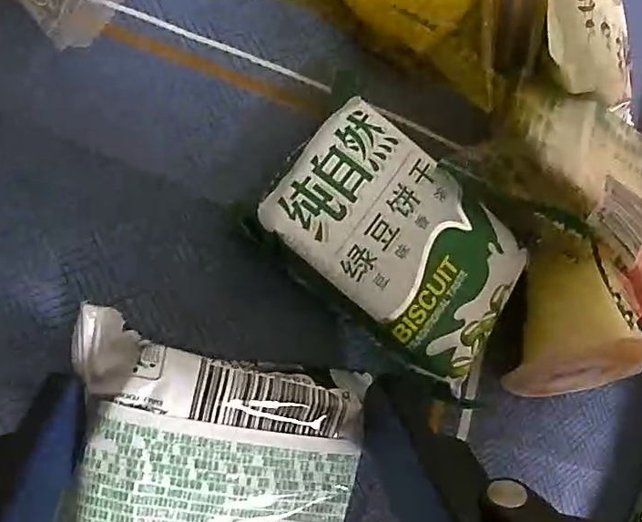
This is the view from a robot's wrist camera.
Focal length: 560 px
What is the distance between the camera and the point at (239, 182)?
14.3 centimetres
